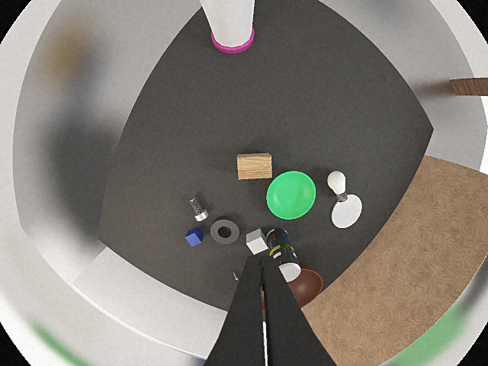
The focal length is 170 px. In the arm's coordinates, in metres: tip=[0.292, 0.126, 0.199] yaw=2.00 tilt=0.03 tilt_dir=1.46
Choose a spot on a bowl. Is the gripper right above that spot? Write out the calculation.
Bowl: pixel (290, 195)
Where the gripper would land: (249, 173)
Gap right in the image ≈ 0.093 m
Gap up in the image ≈ -0.061 m
Image right, in the arm's axes = (cos(yaw), sin(yaw)) = (cos(2.00), sin(2.00)) = (-0.416, 0.909)
Image up, in the arm's axes = (-sin(yaw), cos(yaw)) = (-0.909, -0.416)
Move = gap right × image right + gap up × image up = 0.093 × (-0.416, 0.909) + (-0.061) × (-0.909, -0.416) = (0.017, 0.110) m
New position = tip + move = (0.292, 0.126) + (0.017, 0.110) = (0.309, 0.236) m
Length of the move = √(0.017² + 0.110²) = 0.111 m
Lined up (within 0.02 m)? 0.111 ≥ 0.02, so no
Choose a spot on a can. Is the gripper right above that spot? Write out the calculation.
Can: pixel (283, 253)
Where the gripper would land: (249, 173)
Gap right in the image ≈ 0.063 m
Gap up in the image ≈ -0.144 m
Image right, in the arm's axes = (cos(yaw), sin(yaw)) = (cos(2.00), sin(2.00)) = (-0.416, 0.909)
Image up, in the arm's axes = (-sin(yaw), cos(yaw)) = (-0.909, -0.416)
Move = gap right × image right + gap up × image up = 0.063 × (-0.416, 0.909) + (-0.144) × (-0.909, -0.416) = (0.105, 0.117) m
New position = tip + move = (0.292, 0.126) + (0.105, 0.117) = (0.397, 0.243) m
Length of the move = √(0.105² + 0.117²) = 0.157 m
Lined up (within 0.02 m)? 0.157 ≥ 0.02, so no
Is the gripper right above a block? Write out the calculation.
Block: pixel (254, 165)
Where the gripper would land: (249, 173)
Gap right in the image ≈ 0.008 m
Gap up in the image ≈ 0.014 m
Image right, in the arm's axes = (cos(yaw), sin(yaw)) = (cos(2.00), sin(2.00)) = (-0.416, 0.909)
Image up, in the arm's axes = (-sin(yaw), cos(yaw)) = (-0.909, -0.416)
Move = gap right × image right + gap up × image up = 0.008 × (-0.416, 0.909) + 0.014 × (-0.909, -0.416) = (-0.016, 0.001) m
New position = tip + move = (0.292, 0.126) + (-0.016, 0.001) = (0.276, 0.127) m
Length of the move = √((-0.016)² + 0.001²) = 0.016 m
Lined up (within 0.02 m)? 0.016 < 0.02, so yes
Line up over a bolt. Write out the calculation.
Bolt: pixel (200, 212)
Where the gripper would land: (249, 173)
Gap right in the image ≈ -0.110 m
Gap up in the image ≈ -0.093 m
Image right, in the arm's axes = (cos(yaw), sin(yaw)) = (cos(2.00), sin(2.00)) = (-0.416, 0.909)
Image up, in the arm's axes = (-sin(yaw), cos(yaw)) = (-0.909, -0.416)
Move = gap right × image right + gap up × image up = -0.110 × (-0.416, 0.909) + (-0.093) × (-0.909, -0.416) = (0.130, -0.061) m
New position = tip + move = (0.292, 0.126) + (0.130, -0.061) = (0.422, 0.065) m
Length of the move = √(0.130² + (-0.061)²) = 0.144 m
Lined up already (within 0.02 m)? 0.144 ≥ 0.02, so no
